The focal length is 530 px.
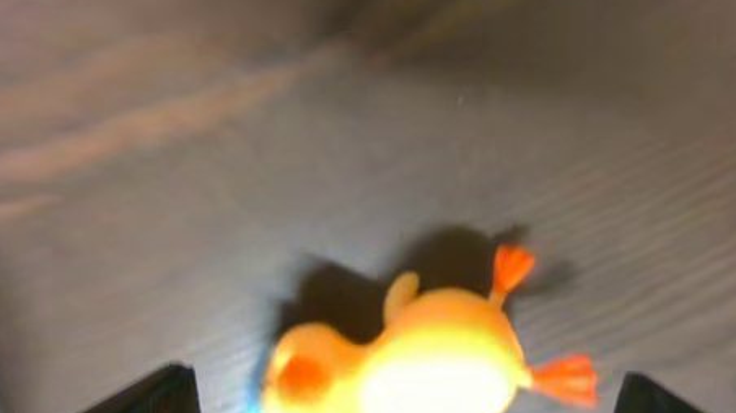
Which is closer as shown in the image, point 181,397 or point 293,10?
point 181,397

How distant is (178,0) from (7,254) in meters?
0.127

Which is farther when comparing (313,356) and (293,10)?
(293,10)

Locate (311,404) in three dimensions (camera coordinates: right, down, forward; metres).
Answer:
(-0.019, 0.066, 0.177)

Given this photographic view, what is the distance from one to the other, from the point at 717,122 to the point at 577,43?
0.219 feet

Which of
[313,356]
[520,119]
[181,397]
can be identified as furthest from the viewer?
[520,119]

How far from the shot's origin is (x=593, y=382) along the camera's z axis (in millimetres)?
213

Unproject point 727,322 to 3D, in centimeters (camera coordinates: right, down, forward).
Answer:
(15.4, 5.0, 21.4)

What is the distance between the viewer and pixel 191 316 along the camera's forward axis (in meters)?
0.226

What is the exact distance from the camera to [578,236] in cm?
21.4

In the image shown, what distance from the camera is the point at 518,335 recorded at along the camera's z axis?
22.0 cm

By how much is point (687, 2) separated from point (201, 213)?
214mm

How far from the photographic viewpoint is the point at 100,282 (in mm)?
226

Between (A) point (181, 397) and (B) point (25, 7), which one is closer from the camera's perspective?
(A) point (181, 397)

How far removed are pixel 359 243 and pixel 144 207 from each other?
89mm

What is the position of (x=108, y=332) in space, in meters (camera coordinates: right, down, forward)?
(-0.109, 0.054, 0.228)

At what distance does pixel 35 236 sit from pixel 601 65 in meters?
0.242

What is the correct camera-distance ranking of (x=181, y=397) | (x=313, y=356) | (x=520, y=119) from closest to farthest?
(x=181, y=397), (x=313, y=356), (x=520, y=119)

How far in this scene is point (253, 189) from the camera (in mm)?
219

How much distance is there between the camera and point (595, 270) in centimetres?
21.5

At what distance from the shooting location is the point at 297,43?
0.697 feet

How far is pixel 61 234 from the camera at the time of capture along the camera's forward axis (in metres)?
0.225

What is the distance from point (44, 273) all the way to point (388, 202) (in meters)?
0.147
